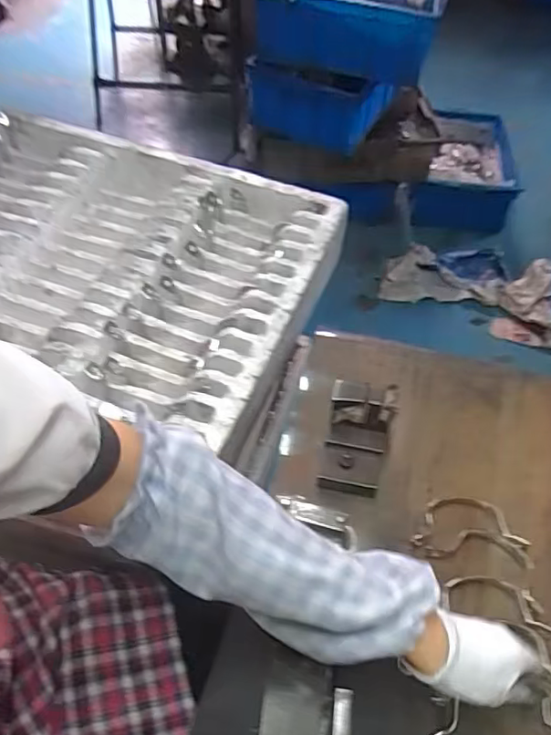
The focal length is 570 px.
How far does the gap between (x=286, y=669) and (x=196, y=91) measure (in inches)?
92.85

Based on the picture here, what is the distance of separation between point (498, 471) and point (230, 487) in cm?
35.8

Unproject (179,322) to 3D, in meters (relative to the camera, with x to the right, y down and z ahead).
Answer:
(-0.116, -0.044, 0.726)

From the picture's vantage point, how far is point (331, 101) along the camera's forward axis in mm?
1794

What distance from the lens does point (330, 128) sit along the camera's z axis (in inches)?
72.68

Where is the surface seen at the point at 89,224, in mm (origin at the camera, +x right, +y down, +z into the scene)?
(-247, -174, 837)

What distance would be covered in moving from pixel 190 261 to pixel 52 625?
47.0cm

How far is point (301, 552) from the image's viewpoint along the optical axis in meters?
0.388

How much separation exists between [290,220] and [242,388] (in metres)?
0.312

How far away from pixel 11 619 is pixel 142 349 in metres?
0.332

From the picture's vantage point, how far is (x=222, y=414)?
1.969 ft

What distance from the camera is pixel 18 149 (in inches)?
36.90

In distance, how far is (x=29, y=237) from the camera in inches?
30.61

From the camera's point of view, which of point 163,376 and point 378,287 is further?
point 378,287

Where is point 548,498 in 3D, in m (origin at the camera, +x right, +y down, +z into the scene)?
(0.295, 0.144, 0.597)

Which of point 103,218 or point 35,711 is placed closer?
point 35,711

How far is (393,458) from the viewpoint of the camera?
0.608m

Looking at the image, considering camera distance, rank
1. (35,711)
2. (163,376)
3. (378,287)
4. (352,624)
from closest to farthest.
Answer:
(352,624), (35,711), (163,376), (378,287)

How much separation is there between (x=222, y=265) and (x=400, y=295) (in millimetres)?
1209

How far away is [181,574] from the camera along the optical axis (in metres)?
0.390

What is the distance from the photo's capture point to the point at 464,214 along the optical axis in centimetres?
206.7

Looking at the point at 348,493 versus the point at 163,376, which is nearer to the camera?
the point at 348,493

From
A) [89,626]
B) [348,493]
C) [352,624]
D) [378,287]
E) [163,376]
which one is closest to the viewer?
[352,624]
